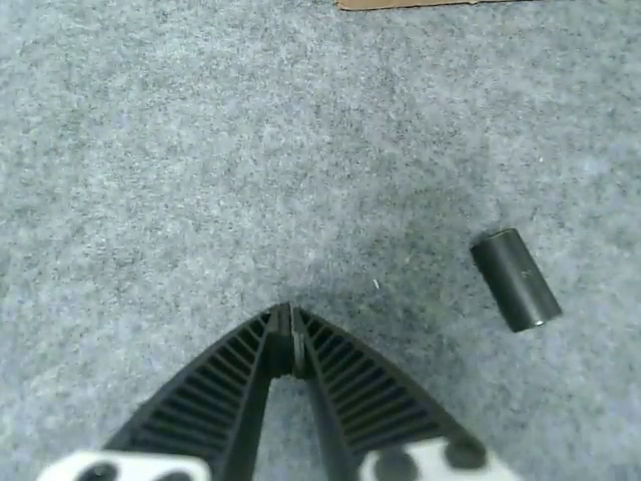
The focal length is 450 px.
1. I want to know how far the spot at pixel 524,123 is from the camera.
17.9 cm
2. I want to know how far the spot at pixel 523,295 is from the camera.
15.4 cm
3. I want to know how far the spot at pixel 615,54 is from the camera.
18.9 cm
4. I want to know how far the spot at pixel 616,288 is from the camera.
17.0 cm
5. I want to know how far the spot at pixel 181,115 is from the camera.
17.2 cm
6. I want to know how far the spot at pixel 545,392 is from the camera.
16.1 cm
